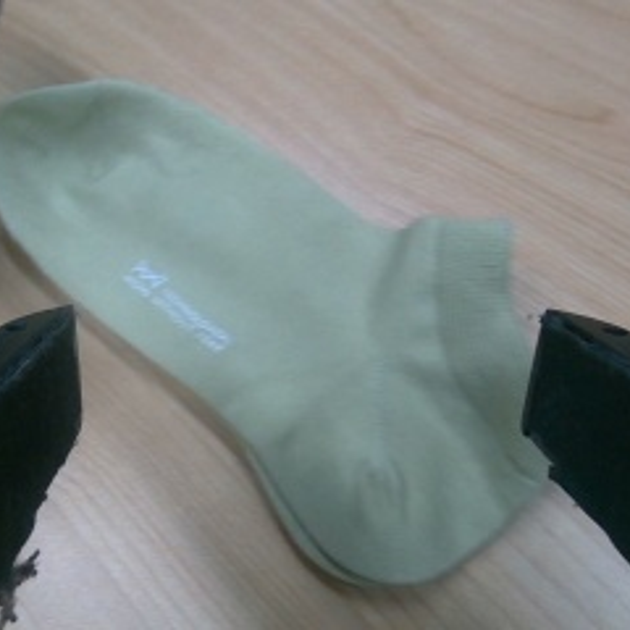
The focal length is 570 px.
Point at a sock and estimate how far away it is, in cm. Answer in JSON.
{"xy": [321, 318], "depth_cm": 16.7}
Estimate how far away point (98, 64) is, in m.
0.237
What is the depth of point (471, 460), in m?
0.141
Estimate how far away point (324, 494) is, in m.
0.142
